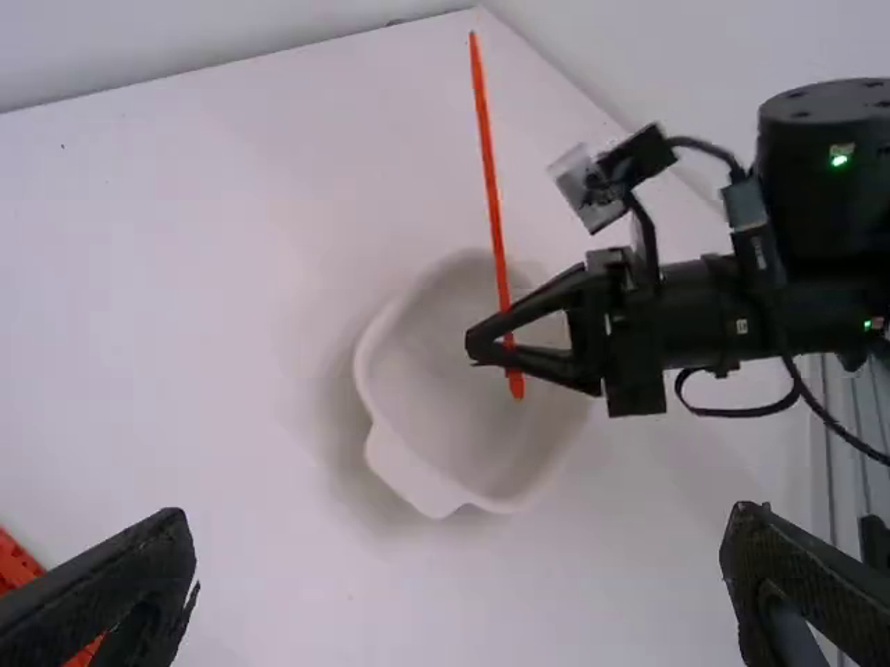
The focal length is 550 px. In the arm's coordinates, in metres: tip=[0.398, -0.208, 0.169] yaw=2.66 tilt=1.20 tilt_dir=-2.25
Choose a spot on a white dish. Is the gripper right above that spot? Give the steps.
White dish: at (452, 443)
Going straight down, the gripper lands: below the picture
Error right in the picture ≈ 0.092 m
Error up in the picture ≈ 0.139 m
Picture right, in the arm's axes = (cos(yaw), sin(yaw)) = (cos(2.66), sin(2.66)) = (-0.886, 0.463)
Picture up, in the arm's axes = (-sin(yaw), cos(yaw)) = (-0.463, -0.886)
Move = error right * picture right + error up * picture up = 0.092 * (-0.886, 0.463) + 0.139 * (-0.463, -0.886) = (-0.146, -0.081) m
New position = tip + move = (0.398, -0.208) + (-0.146, -0.081) = (0.252, -0.289) m
Length of the move = sqrt((-0.146)^2 + (-0.081)^2) = 0.167 m
Lined up (within 0.02 m)? 0.167 >= 0.02, so no
